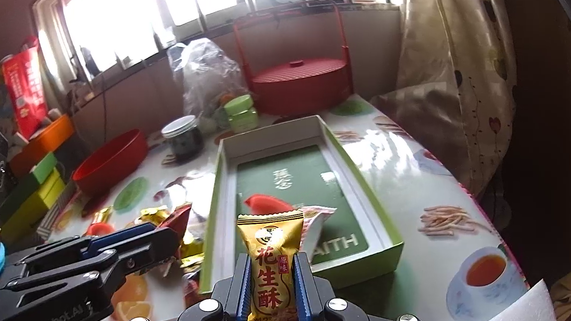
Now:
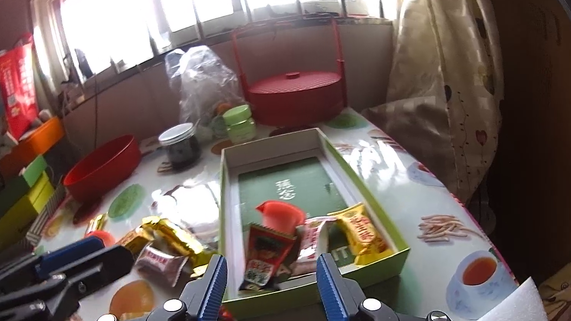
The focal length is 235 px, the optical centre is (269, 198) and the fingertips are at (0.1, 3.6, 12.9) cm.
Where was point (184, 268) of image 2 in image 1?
[176, 258]
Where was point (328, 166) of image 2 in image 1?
[329, 155]
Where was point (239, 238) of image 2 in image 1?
[231, 228]
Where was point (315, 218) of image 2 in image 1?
[312, 207]
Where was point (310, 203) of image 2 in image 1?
[307, 193]
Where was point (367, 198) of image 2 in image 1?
[363, 189]
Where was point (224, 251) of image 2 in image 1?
[213, 242]
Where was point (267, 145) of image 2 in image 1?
[266, 134]
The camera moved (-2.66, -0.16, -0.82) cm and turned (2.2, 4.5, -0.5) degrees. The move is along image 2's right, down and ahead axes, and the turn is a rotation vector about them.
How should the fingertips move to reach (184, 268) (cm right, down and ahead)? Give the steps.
Same point in image 1: (176, 258)
Lens distortion: small
Corrected for the turn = (176, 258) rotated by (-2.2, -4.5, 0.5) degrees = (152, 269)
Disparity in x = 152 - 184 = -32 px
Pixels from centre = 152 - 269 = -117 px
Depth = (focal length · move right - pixels from centre · move ahead) / disparity = (235 · (-2.66) - (-117) · (-0.82)) / (-32) = (-625.1 - 95.94) / (-32) = -721.04 / (-32) = 22.5 cm
Right of the camera ≈ -8.9 cm
Down from the camera ≈ 7.2 cm
Offset = (right, down, depth) - fingertips = (-8.9, 7.2, 22.5) - (0.1, 3.6, 12.9) = (-9.0, 3.6, 9.6) cm
Would closing now pinch that exact spot? no
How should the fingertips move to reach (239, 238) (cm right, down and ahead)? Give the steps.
Same point in image 1: (231, 228)
Lens distortion: small
Corrected for the turn = (231, 228) rotated by (-2.2, -4.5, 0.5) degrees = (211, 237)
Disparity in x = 211 - 239 = -28 px
Pixels from centre = 211 - 269 = -58 px
Depth = (focal length · move right - pixels from centre · move ahead) / disparity = (235 · (-2.66) - (-58) · (-0.82)) / (-28) = (-625.1 - 47.56) / (-28) = -672.66 / (-28) = 24.0 cm
Right of the camera = (x - centre x) · depth / focal length = (239 - 269) · 24.0 / 235 = -3.1 cm
Down from the camera = (y - centre y) · depth / focal length = (238 - 198) · 24.0 / 235 = 4.1 cm
Offset = (right, down, depth) - fingertips = (-3.1, 4.1, 24.0) - (0.1, 3.6, 12.9) = (-3.2, 0.5, 11.1) cm
Would closing now pinch that exact spot? no
